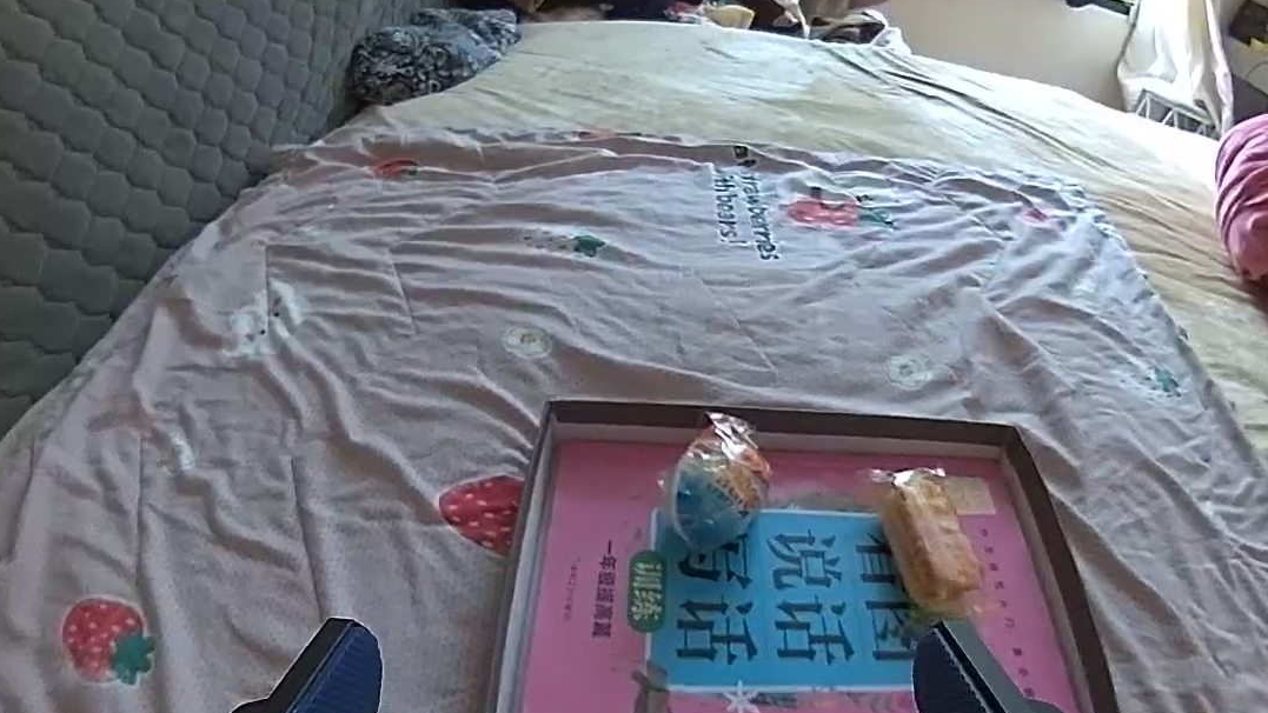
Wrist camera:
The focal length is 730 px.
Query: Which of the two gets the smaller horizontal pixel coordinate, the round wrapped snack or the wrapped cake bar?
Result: the round wrapped snack
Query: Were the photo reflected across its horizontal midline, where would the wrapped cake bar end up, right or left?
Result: right
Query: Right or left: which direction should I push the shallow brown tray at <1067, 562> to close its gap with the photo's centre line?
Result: left
